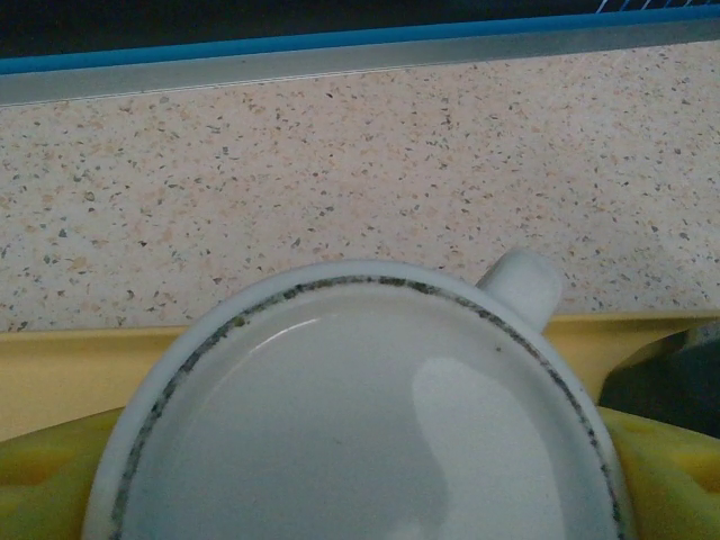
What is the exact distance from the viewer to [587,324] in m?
0.159

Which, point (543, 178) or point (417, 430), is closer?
point (417, 430)

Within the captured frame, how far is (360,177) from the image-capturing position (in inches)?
7.36

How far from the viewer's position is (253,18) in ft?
0.733

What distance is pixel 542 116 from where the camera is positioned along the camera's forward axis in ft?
0.718

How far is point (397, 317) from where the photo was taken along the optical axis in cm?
7.3

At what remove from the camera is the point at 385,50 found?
23.7 cm

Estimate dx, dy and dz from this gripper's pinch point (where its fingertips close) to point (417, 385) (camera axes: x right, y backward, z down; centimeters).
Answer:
(0.8, 2.2, -1.5)

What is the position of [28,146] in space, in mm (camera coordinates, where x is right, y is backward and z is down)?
(-131, -171, -49)

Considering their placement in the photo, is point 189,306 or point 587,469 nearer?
point 587,469

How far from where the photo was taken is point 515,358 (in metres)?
0.072

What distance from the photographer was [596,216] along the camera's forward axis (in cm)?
19.6

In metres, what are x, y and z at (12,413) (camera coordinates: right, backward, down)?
(-0.103, -0.128, 0.043)

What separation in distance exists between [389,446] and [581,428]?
3.1 centimetres

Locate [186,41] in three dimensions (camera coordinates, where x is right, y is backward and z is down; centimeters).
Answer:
(-8.9, -22.1, -11.7)

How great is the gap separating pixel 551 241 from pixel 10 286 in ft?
0.674

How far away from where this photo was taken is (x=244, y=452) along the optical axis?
0.067 metres

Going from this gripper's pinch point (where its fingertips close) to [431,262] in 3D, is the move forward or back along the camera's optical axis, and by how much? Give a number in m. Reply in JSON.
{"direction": "forward", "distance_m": 0.081}

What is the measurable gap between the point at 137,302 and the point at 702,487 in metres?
0.156

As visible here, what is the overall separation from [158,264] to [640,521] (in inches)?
6.05

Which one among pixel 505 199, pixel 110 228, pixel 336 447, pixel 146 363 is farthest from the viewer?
pixel 505 199

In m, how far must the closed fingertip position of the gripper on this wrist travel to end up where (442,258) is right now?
0.096

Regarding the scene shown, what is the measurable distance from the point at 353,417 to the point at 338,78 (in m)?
0.183

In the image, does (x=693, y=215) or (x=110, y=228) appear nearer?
(x=110, y=228)

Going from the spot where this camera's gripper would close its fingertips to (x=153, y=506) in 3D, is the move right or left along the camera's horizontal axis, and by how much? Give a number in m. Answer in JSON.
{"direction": "left", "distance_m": 0.031}

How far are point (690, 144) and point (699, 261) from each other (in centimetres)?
7.2

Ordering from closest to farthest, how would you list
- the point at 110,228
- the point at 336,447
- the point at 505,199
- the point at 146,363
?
the point at 336,447 < the point at 146,363 < the point at 110,228 < the point at 505,199
